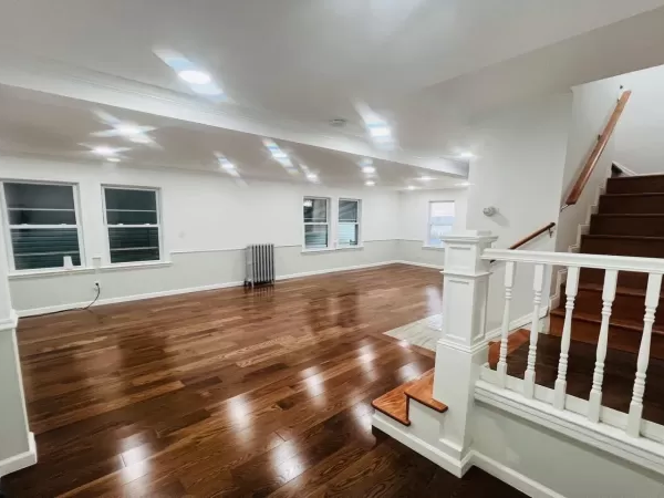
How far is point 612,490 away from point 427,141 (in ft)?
10.7

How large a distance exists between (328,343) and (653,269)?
288 centimetres

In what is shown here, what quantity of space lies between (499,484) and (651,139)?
4.67 m

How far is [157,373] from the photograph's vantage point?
297cm

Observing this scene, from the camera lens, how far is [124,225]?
5468 mm

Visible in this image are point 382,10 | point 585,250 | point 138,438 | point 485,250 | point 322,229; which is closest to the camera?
point 382,10

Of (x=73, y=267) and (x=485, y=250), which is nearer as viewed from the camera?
(x=485, y=250)

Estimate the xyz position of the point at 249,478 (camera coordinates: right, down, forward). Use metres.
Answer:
(-0.44, 1.24, 1.77)

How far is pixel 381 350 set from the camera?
3.29 meters

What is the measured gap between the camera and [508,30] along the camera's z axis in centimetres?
143

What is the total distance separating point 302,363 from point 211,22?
2.64m

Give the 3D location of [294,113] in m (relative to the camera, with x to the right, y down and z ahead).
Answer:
(-0.31, -1.17, 2.80)

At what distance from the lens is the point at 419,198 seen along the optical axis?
8.63 m

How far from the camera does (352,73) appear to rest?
197 cm

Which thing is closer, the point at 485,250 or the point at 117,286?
the point at 485,250

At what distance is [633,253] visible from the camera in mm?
2534

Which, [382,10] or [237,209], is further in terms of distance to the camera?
[237,209]

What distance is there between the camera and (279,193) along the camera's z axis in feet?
22.9

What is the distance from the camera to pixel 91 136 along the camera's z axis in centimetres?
331

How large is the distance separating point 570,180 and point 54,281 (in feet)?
21.3

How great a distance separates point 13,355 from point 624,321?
389 centimetres

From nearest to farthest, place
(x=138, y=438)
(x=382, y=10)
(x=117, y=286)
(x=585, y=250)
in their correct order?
(x=382, y=10) → (x=138, y=438) → (x=585, y=250) → (x=117, y=286)

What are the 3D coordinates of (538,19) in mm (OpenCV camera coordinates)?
(921, -1019, 1336)
